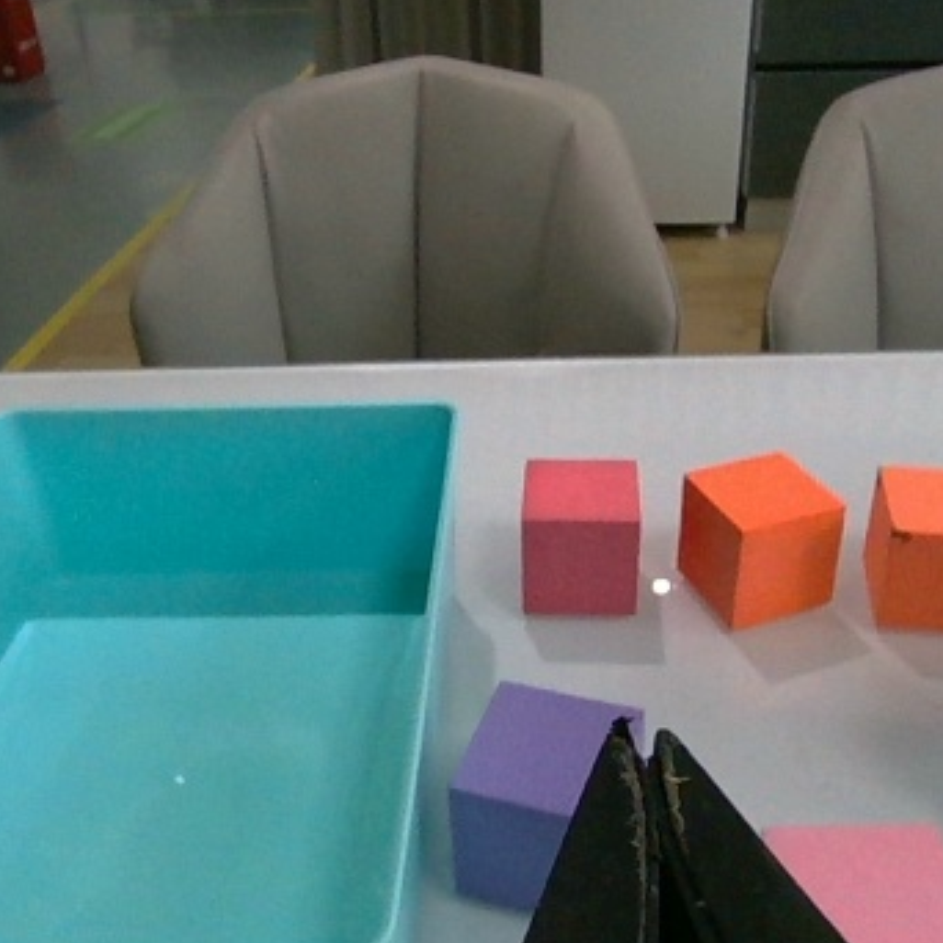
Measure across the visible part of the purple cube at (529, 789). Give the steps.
Physical size ≈ 8.6 cm
Edge pixels: (475, 899), (577, 695)
Size in pixels = √((577 − 475)² + (899 − 695)²) = 228 px
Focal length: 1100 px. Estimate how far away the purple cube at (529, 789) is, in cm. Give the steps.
Distance = focal length × physical size ÷ size in pixels = 1100 × 8.6 ÷ 228 = 41.5 cm
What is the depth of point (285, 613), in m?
0.576
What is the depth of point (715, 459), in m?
0.710
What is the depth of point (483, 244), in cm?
99.6
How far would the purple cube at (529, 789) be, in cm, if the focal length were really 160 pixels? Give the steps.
Distance = focal length × physical size ÷ size in pixels = 160 × 8.6 ÷ 228 = 6.0 cm
